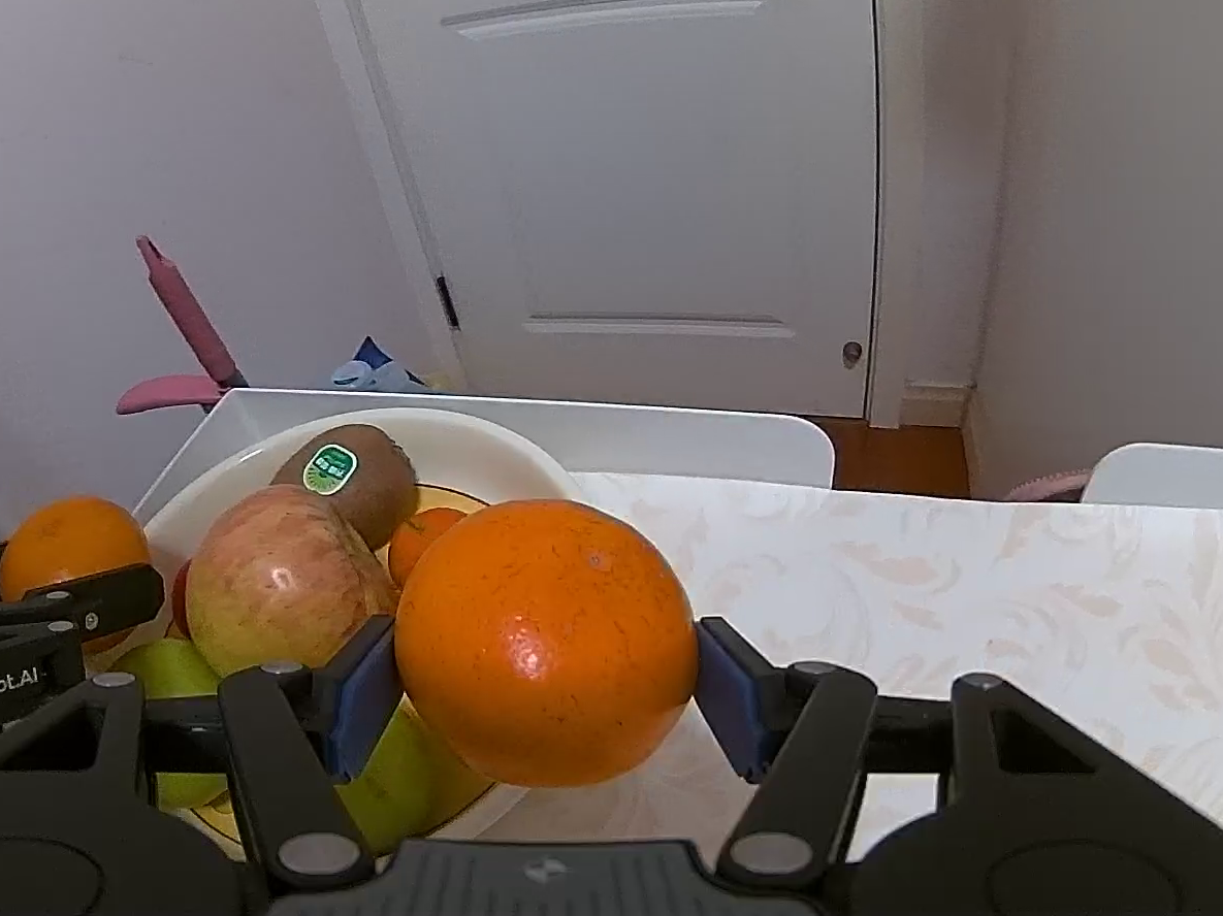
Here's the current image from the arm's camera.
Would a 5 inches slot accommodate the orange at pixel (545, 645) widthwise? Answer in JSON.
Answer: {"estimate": true}
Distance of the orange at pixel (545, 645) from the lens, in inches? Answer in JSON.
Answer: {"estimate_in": 4.5}
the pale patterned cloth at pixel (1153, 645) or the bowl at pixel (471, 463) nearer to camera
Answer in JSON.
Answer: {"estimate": "pale patterned cloth"}
